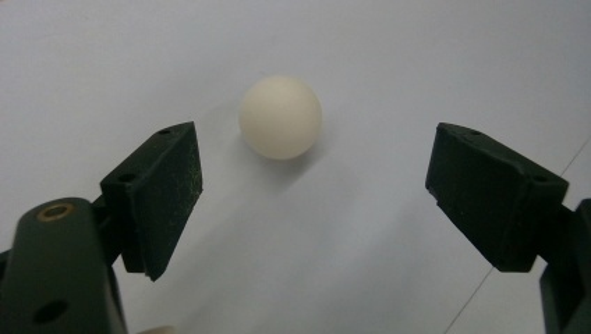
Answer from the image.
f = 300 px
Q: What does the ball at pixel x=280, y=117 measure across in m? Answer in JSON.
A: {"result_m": 0.037}
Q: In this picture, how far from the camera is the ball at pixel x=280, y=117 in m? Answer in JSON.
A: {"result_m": 0.131}
